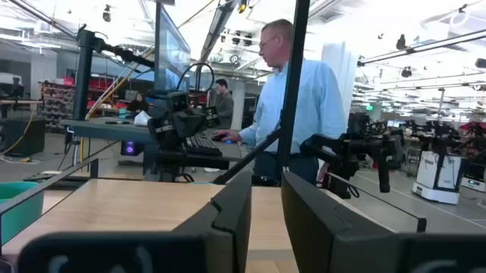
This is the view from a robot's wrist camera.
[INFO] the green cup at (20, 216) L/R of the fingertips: Left.
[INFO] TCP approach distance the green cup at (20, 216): 18.1 centimetres.
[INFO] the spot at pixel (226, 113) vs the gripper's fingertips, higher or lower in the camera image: Higher.
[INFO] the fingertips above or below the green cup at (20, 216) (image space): Above.
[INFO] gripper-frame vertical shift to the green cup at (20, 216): 15.9 centimetres down.
